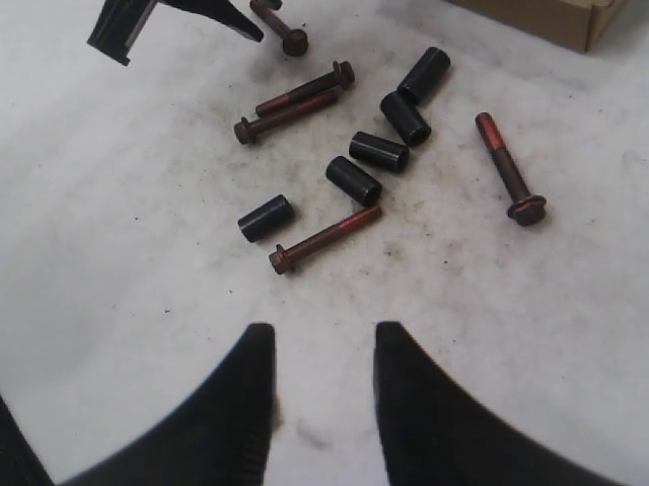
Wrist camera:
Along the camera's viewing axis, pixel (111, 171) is 39 cm out.
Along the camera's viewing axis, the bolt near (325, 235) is 30 cm out.
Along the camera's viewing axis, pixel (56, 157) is 42 cm out.
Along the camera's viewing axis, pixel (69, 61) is 46 cm out.
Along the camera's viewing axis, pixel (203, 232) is 34 cm out.
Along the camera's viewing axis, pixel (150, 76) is 41 cm out.
